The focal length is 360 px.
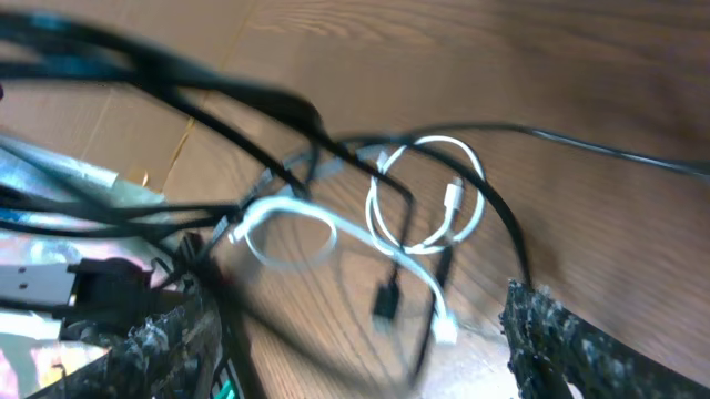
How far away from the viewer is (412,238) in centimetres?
28.8

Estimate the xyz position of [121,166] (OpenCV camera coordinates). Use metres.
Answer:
(-0.551, -0.074, 0.856)

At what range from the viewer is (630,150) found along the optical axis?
0.197 meters

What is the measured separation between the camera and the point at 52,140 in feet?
2.560

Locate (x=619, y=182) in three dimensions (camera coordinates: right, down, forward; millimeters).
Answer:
(147, -8, 196)

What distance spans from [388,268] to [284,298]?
0.146m

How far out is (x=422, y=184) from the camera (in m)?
0.298

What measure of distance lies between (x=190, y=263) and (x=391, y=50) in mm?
414

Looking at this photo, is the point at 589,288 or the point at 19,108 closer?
the point at 589,288

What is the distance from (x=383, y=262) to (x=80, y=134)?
828 millimetres

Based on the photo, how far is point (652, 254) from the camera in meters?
0.176

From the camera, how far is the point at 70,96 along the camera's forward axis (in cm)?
76.3

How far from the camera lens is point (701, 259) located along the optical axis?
163mm

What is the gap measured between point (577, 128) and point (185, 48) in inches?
33.34

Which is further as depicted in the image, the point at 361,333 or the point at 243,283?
the point at 243,283

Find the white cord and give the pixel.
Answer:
[453,202]

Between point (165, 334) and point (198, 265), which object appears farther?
point (198, 265)

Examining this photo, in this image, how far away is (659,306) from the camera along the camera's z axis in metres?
0.168
